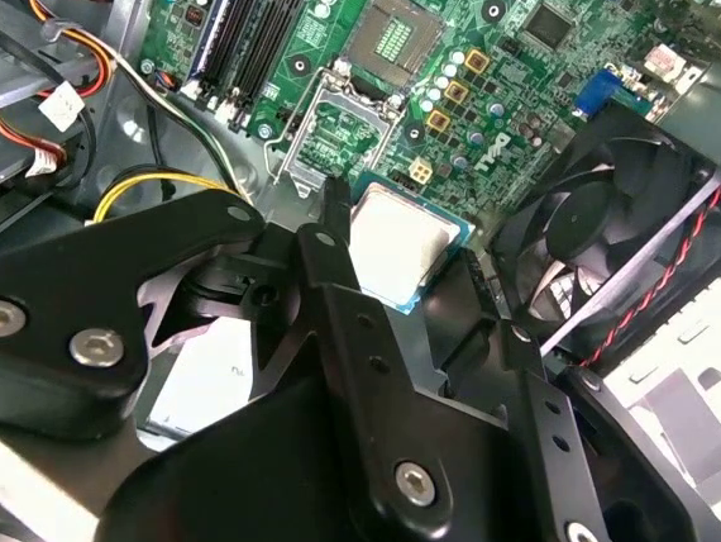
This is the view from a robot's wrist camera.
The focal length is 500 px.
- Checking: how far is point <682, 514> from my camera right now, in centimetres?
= 8.8
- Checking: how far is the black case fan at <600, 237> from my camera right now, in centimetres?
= 19.7
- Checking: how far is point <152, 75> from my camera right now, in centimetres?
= 27.6
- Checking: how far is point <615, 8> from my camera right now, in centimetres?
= 25.5
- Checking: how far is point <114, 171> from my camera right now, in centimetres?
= 32.5
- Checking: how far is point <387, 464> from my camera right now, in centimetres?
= 6.3
